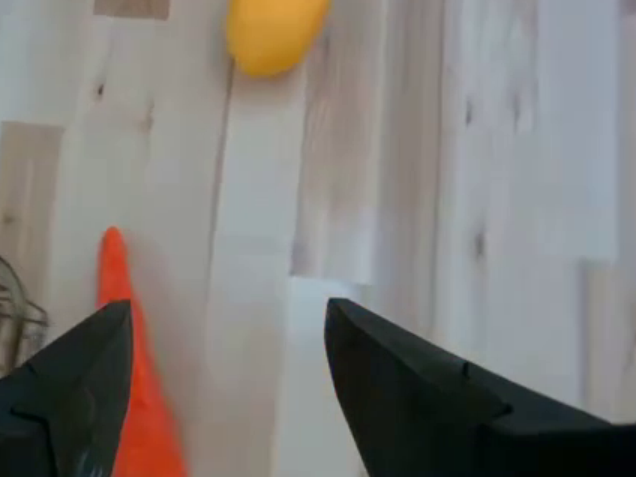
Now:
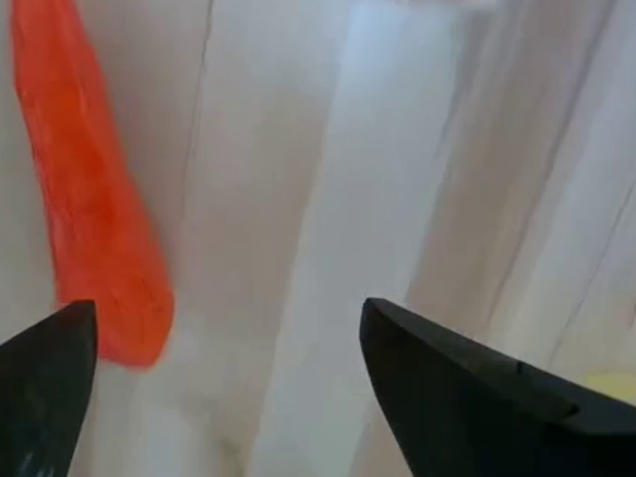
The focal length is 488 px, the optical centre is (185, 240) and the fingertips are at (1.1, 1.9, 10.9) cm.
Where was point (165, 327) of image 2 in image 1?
out of view
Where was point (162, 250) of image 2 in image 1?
[181, 444]
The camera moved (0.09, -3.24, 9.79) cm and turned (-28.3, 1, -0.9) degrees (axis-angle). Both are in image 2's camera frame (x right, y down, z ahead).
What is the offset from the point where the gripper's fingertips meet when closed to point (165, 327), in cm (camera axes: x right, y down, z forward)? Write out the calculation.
Match in image 1: out of view, so can't triangulate
Estimated depth ≈ 15.5 cm
Right of the camera = (x - centre x) × depth / focal length = (165 - 185) × 15.5 / 488 = -0.6 cm
Down from the camera = (y - centre y) × depth / focal length = (327 - 240) × 15.5 / 488 = 2.8 cm
Offset = (right, down, depth) - fingertips = (-0.6, 2.8, 15.5) - (1.1, 1.9, 10.9) = (-1.7, 0.9, 4.6) cm
Would closing now pinch that exact spot? no
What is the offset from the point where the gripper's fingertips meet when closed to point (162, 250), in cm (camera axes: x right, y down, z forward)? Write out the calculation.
Match in image 1: (181, 444)
Lens distortion: small
Corrected for the turn = (181, 444) rotated by (28.3, -1, 0.9) degrees = (172, 192)
Shift in y = 192 - 250 = -58 px
Pixels from centre = 192 - 240 = -48 px
Depth = (focal length × move down - pixels from centre × move ahead) / shift = (488 × (-3.24) - (-48) × 9.79) / (-58) = (-1581.12 - (-469.92)) / (-58) = -1111.2 / (-58) = 19.2 cm
Right of the camera = (x - centre x) × depth / focal length = (162 - 185) × 19.2 / 488 = -0.9 cm
Down from the camera = (y - centre y) × depth / focal length = (250 - 240) × 19.2 / 488 = 0.4 cm
Offset = (right, down, depth) - fingertips = (-0.9, 0.4, 19.2) - (1.1, 1.9, 10.9) = (-2.0, -1.5, 8.3) cm
Would closing now pinch that exact spot? no
